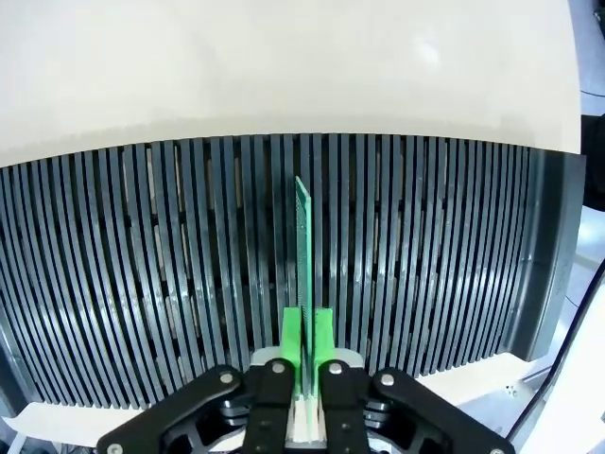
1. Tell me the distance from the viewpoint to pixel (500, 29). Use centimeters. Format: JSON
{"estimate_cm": 19.9}
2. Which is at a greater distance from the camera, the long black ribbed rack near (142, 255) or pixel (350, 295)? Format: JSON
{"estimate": "pixel (350, 295)"}
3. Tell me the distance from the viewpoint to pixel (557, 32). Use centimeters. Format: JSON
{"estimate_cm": 20.9}
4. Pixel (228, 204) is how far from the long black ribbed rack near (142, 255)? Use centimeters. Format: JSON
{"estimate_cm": 5.8}
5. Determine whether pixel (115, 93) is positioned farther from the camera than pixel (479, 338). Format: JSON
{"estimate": false}
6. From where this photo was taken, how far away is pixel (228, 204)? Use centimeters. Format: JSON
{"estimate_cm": 18.0}
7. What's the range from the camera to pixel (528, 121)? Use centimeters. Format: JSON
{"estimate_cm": 22.4}
